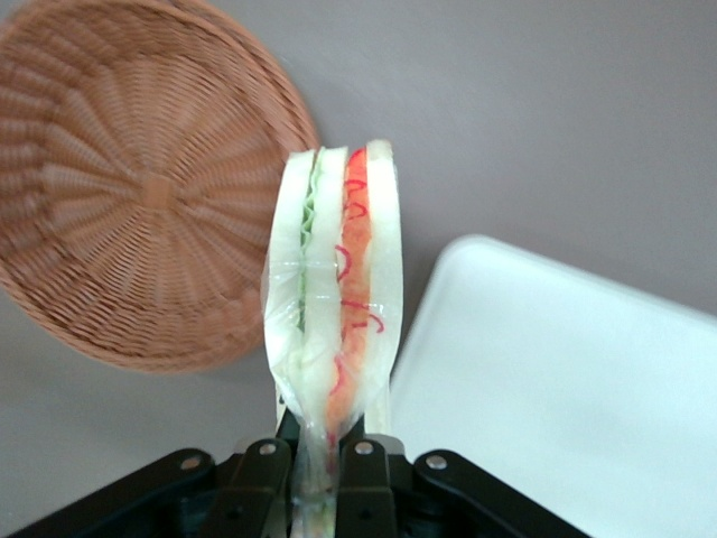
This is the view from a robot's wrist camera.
**Estimate how far from the lens the basket seen at column 134, row 191 is.**
In camera coordinates, the basket seen at column 134, row 191 has a depth of 37.0 cm.

**As seen in the photo, which lies farther from the camera: pixel column 410, row 144 or pixel column 270, row 391?**
Comparing how far pixel column 410, row 144 and pixel column 270, row 391 are from the camera, the farther is pixel column 270, row 391.

**What distance separates the basket seen at column 134, row 191 from pixel column 158, row 131?**
Taking depth into account, the basket seen at column 134, row 191 and pixel column 158, row 131 are 5.5 cm apart.

**What's the camera depth reading for pixel column 137, row 85?**
From the lens, pixel column 137, row 85 is about 34.8 cm away.

**Guess how far pixel column 174, row 116 is from the lens.**
Pixel column 174, row 116 has a depth from the camera of 35.2 cm.

**Pixel column 158, row 131 — depth?**
The depth of pixel column 158, row 131 is 35.6 cm.

**Looking at this photo, what's the depth of pixel column 27, row 136?**
Seen from the camera, pixel column 27, row 136 lies at a depth of 35.4 cm.

